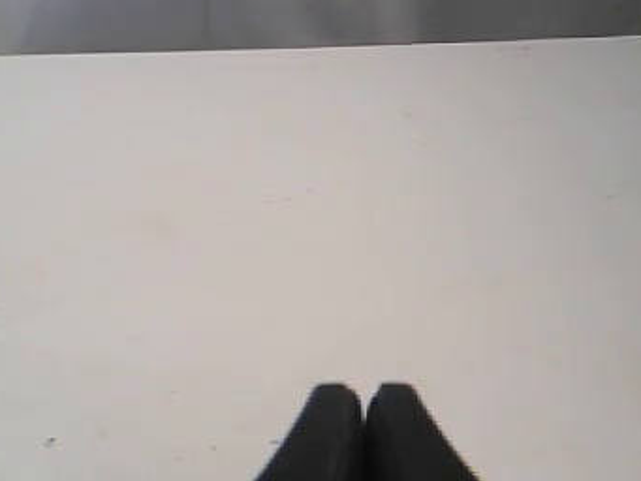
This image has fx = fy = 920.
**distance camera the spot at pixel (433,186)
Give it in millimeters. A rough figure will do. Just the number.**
519

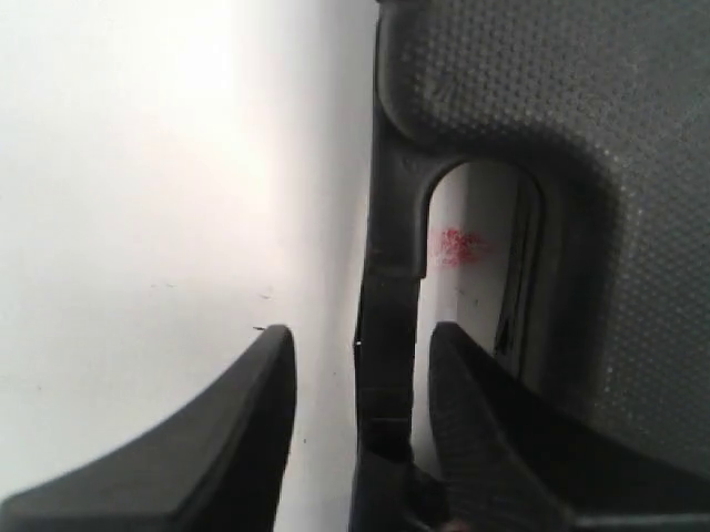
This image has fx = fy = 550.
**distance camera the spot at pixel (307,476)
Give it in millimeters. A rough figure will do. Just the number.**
189

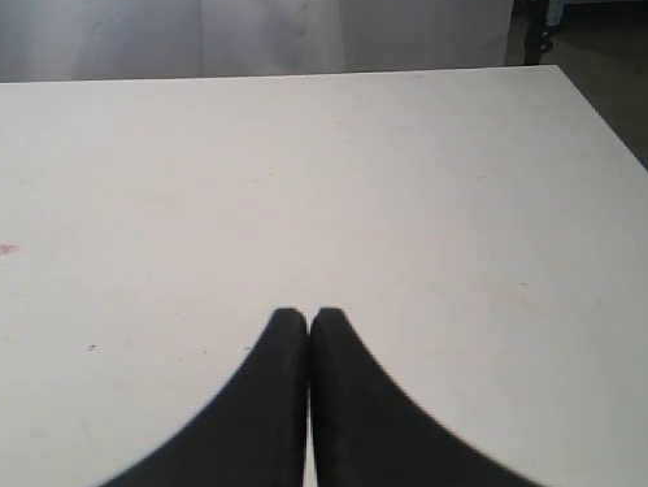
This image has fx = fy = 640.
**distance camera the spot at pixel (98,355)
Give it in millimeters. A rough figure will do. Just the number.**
364

